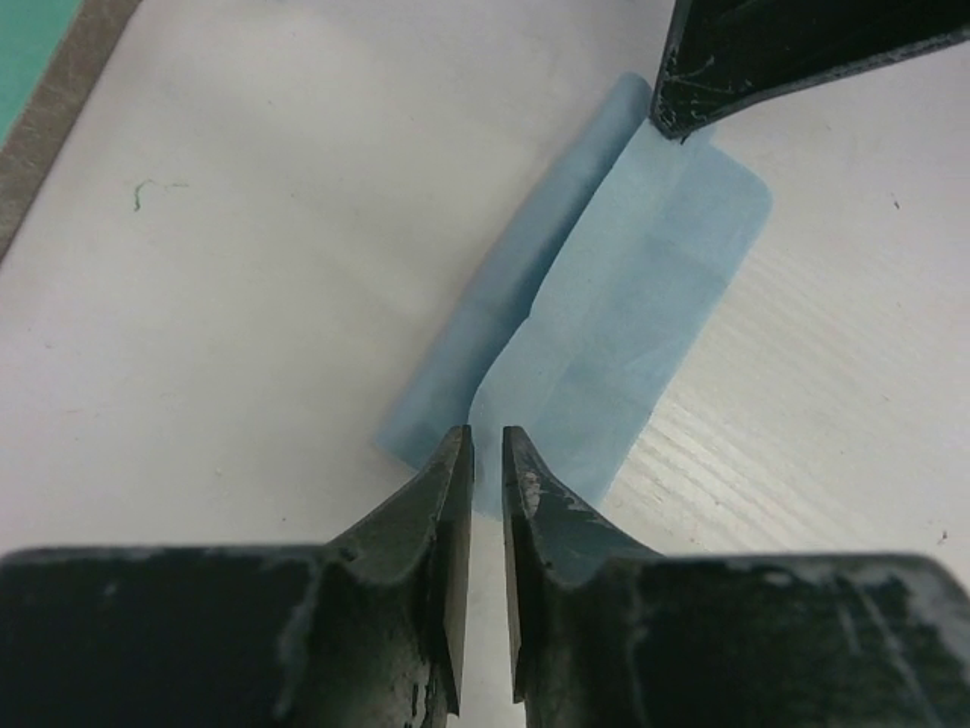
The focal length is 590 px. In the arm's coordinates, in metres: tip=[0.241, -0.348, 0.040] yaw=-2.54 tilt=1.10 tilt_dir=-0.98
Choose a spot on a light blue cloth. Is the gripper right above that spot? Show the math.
Light blue cloth: pixel (493, 310)
Going straight down, the gripper lands at: (485, 446)
Gap right in the image ~ 0.002 m
Gap up in the image ~ 0.041 m
Image right, in the arm's axes = (cos(yaw), sin(yaw)) = (cos(-2.54), sin(-2.54)) = (-0.824, -0.566)
Image up, in the arm's axes = (-sin(yaw), cos(yaw)) = (0.566, -0.824)
Move = gap right * image right + gap up * image up = 0.002 * (-0.824, -0.566) + 0.041 * (0.566, -0.824) = (0.022, -0.035) m
New position = tip + move = (0.241, -0.348) + (0.022, -0.035) = (0.263, -0.383) m
Distance to move = sqrt(0.022**2 + (-0.035)**2) = 0.041 m
Lined up (within 0.02 m)? 0.041 >= 0.02, so no
